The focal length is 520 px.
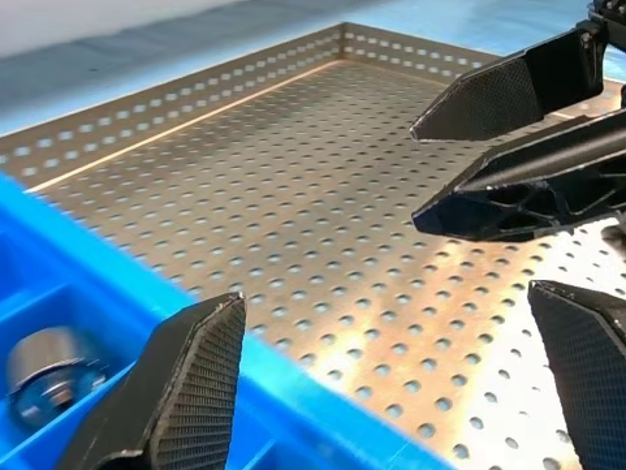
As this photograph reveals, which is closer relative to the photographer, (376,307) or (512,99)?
(512,99)

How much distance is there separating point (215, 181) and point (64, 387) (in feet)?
0.614

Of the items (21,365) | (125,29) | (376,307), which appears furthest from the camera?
(125,29)

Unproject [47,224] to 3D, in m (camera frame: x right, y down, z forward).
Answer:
(-0.107, -0.004, 0.211)

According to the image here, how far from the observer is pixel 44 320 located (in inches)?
8.05

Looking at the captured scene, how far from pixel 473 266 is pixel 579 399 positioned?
0.199 meters

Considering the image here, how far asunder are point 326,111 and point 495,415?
0.310 meters

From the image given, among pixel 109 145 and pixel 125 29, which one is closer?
pixel 109 145

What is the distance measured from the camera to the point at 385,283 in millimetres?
265

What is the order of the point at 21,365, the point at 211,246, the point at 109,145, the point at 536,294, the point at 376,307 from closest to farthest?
the point at 536,294 < the point at 21,365 < the point at 376,307 < the point at 211,246 < the point at 109,145

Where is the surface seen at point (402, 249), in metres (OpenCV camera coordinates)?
(0.051, 0.008, 0.287)

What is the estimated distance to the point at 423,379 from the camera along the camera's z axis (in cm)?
21.5

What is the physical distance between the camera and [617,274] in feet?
0.895

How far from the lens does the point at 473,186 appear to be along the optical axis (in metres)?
0.127

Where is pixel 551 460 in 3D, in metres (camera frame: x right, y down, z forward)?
(0.089, 0.084, 0.185)

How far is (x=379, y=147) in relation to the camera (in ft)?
1.274

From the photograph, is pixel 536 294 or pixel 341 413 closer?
pixel 536 294

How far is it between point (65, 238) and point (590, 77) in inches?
8.35

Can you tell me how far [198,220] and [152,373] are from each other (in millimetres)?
241

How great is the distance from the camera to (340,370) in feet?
0.716

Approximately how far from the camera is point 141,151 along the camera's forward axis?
38.5 cm

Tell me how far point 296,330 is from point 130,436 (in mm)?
175

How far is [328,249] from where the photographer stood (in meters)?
0.287
